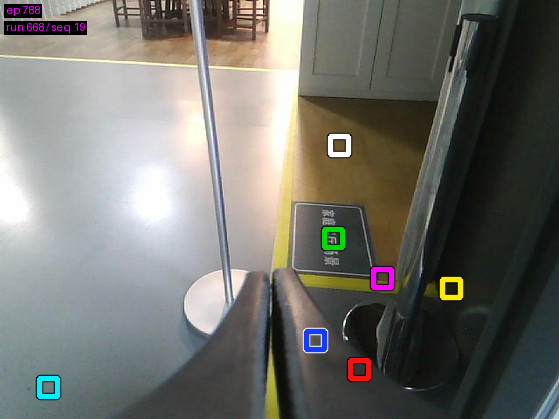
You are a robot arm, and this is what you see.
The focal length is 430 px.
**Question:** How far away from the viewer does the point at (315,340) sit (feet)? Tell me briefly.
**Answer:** Roughly 0.3 feet from the viewpoint.

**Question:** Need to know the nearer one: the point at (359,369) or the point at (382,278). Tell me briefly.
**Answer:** The point at (359,369) is closest.

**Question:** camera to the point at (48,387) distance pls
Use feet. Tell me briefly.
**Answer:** Its depth is about 3.5 feet.

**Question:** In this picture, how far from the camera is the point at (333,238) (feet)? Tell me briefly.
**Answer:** 5.2 feet or so.

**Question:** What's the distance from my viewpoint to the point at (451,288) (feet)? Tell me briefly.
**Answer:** I'd estimate 4.0 feet.

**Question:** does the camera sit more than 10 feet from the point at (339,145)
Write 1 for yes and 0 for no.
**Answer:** 0

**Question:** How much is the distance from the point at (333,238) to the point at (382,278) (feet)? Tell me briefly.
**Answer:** I'd say 0.8 feet.

